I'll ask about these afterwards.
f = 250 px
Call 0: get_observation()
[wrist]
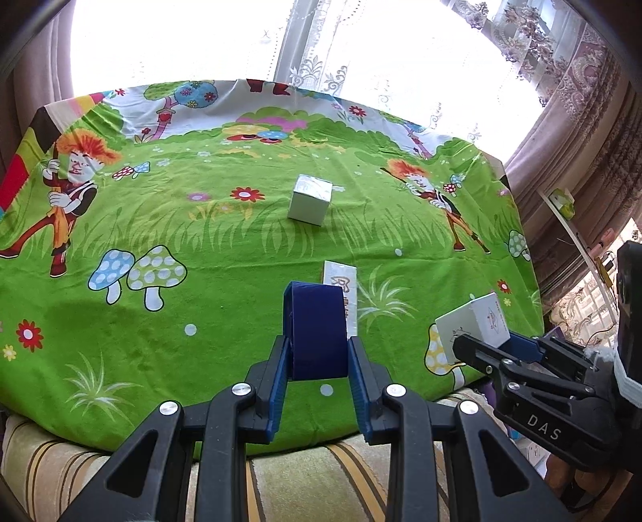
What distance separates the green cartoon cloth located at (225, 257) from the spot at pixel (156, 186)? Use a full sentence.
Measured point to point, the green cartoon cloth located at (225, 257) and the spot at pixel (156, 186) are 15.3 cm apart.
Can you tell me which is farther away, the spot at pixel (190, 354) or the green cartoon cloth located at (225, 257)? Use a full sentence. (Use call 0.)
Out of the spot at pixel (190, 354) and the green cartoon cloth located at (225, 257), the one further from the camera is the green cartoon cloth located at (225, 257).
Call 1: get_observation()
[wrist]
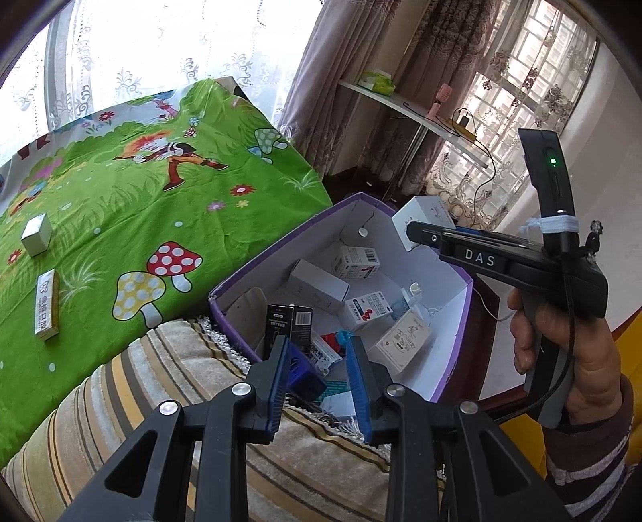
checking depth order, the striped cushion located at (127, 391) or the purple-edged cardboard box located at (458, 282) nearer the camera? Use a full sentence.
In the comparison between the striped cushion located at (127, 391) and the purple-edged cardboard box located at (458, 282), the closer to the camera is the striped cushion.
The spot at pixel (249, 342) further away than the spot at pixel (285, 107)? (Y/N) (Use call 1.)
N
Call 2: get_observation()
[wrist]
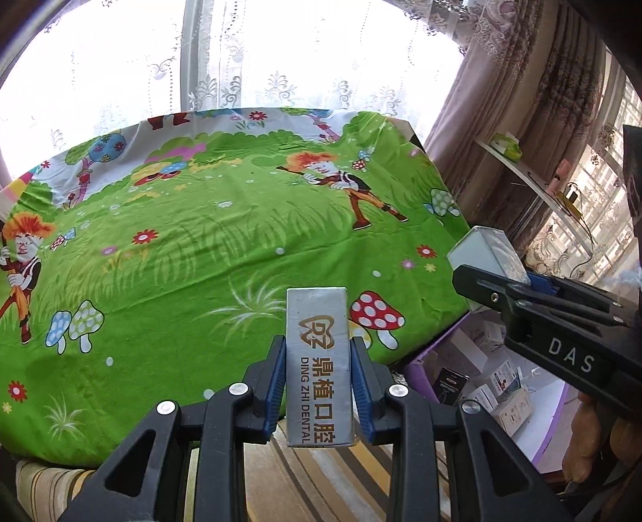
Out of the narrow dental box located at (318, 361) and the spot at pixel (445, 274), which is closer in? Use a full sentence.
Of the narrow dental box located at (318, 361) and the spot at pixel (445, 274), the camera is closer to the narrow dental box located at (318, 361).
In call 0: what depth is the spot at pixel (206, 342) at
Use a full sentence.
The spot at pixel (206, 342) has a depth from the camera of 16.8 cm.
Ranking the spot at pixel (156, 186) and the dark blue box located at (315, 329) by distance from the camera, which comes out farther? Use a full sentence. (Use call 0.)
Ranking the spot at pixel (156, 186) and the dark blue box located at (315, 329) by depth, the farther comes out as the spot at pixel (156, 186).
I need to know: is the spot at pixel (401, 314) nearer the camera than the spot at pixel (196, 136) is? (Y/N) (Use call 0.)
Y
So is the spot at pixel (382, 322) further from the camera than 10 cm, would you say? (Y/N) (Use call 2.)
Y
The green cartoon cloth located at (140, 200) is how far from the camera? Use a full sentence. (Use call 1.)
The distance from the camera to the green cartoon cloth located at (140, 200) is 27.0 cm.
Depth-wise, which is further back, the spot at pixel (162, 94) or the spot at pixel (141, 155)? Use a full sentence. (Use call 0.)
Between the spot at pixel (162, 94) and the spot at pixel (141, 155), the more distant from the lens is the spot at pixel (162, 94).
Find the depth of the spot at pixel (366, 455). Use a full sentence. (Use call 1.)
Relative to the camera, the spot at pixel (366, 455) sits at a depth of 11.2 cm.
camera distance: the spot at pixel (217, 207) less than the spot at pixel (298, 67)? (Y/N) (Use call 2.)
Y
